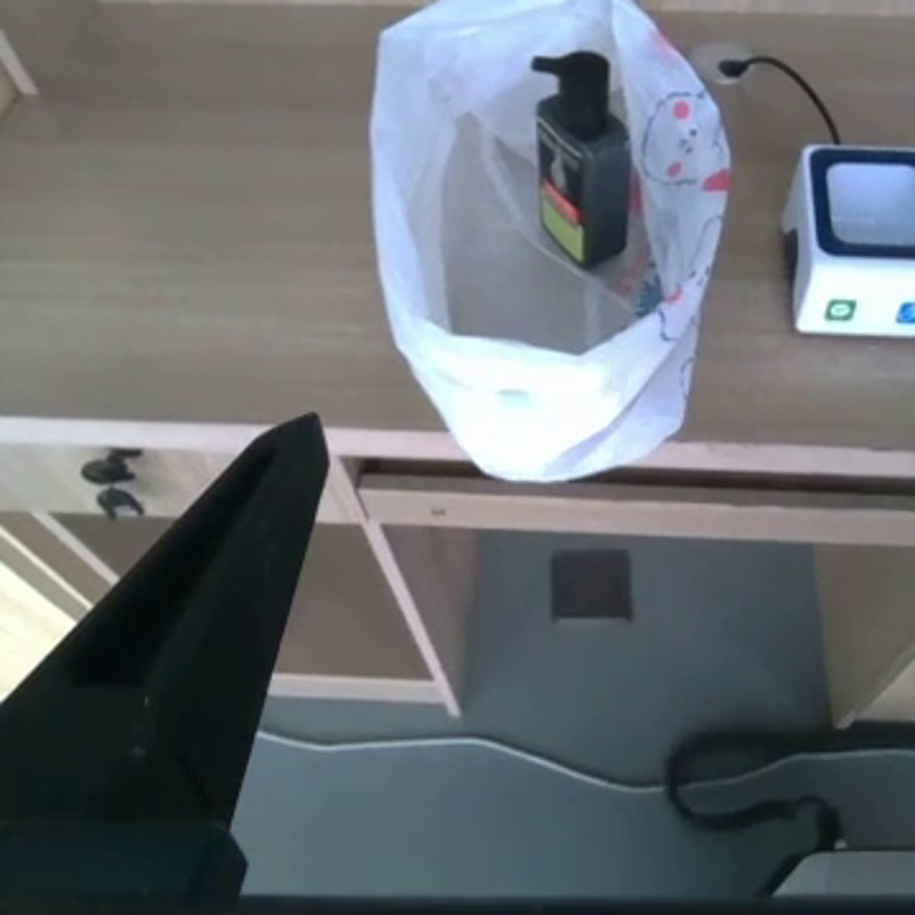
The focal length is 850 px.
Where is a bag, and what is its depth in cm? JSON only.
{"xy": [557, 405], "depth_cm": 43.7}
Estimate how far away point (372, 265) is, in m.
0.592
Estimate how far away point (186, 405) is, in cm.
52.6
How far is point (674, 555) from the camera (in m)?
1.285
